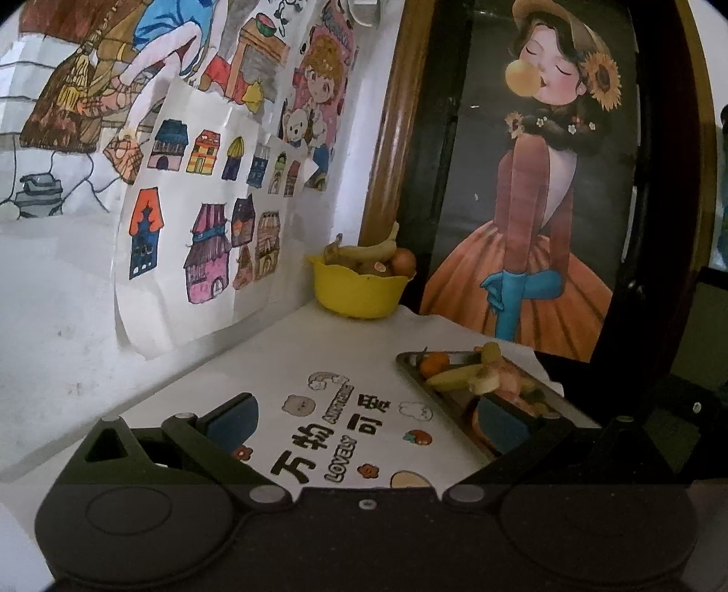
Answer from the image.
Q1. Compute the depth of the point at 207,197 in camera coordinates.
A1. That's 31.9 cm.

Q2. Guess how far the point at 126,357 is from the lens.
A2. Somewhere near 25.5 cm.

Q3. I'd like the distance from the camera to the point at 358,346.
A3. I'd say 52.8 cm.

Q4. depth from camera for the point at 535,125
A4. Maybe 79.3 cm.

